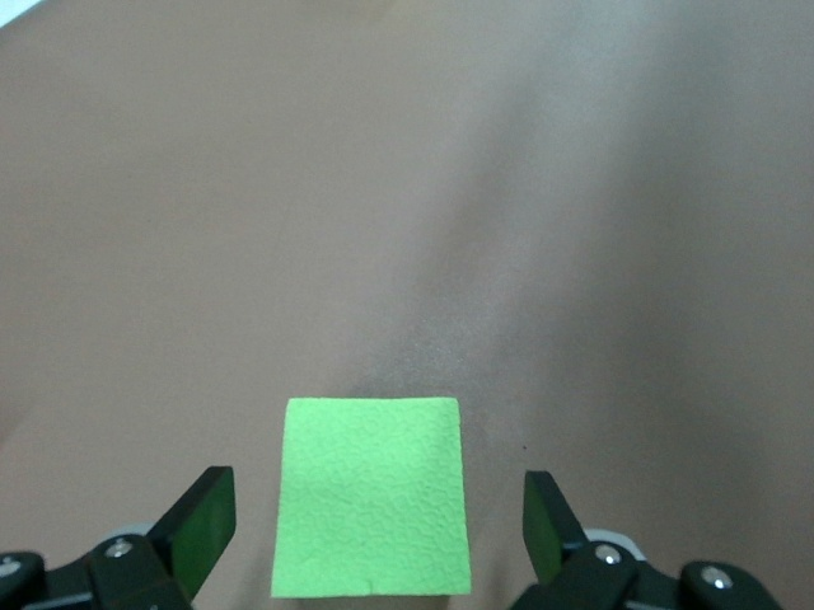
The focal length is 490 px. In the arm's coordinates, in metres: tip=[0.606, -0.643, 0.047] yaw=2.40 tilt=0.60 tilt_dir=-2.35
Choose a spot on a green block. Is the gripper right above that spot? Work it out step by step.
Green block: pixel (373, 496)
Spot straight below the gripper: (380, 496)
Offset right in the picture ≈ -0.001 m
Offset up in the picture ≈ -0.001 m
Picture right, in the arm's axes = (cos(yaw), sin(yaw)) = (cos(2.40), sin(2.40)) = (-0.737, 0.675)
Picture up, in the arm's axes = (-sin(yaw), cos(yaw)) = (-0.675, -0.737)
Move = offset right * picture right + offset up * picture up = -0.001 * (-0.737, 0.675) + (-0.001) * (-0.675, -0.737) = (0.001, 0.000) m
Target = tip + move = (0.606, -0.643) + (0.001, 0.000) = (0.607, -0.643) m
Distance to move = sqrt(0.001^2 + 0.000^2) = 0.001 m
Lined up (within 0.02 m)? 0.001 < 0.02, so yes
